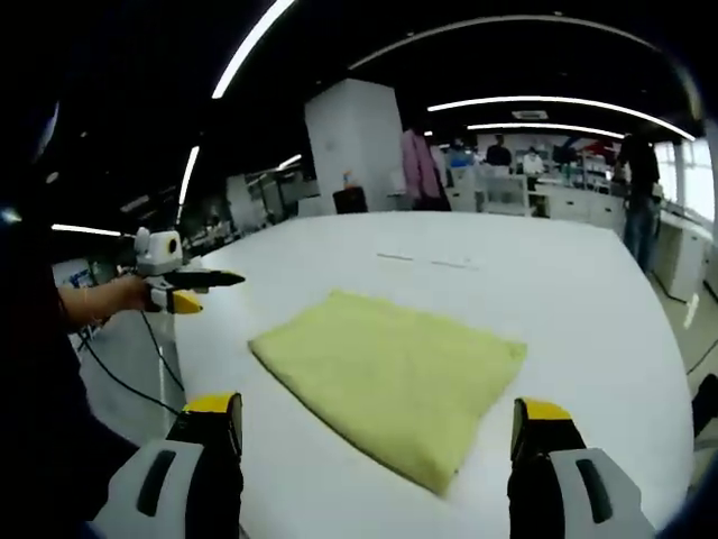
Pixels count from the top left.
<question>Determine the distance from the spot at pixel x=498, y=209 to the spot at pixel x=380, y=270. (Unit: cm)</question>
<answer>Approximately 198.9 cm</answer>
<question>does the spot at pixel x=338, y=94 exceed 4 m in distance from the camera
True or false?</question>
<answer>False</answer>
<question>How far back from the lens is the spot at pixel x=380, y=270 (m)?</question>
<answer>Approximately 0.571 m</answer>
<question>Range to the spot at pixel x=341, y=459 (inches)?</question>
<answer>Approximately 7.1 in</answer>
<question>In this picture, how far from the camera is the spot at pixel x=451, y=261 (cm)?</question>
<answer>Approximately 54.3 cm</answer>
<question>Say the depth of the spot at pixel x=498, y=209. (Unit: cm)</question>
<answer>Approximately 198.2 cm</answer>
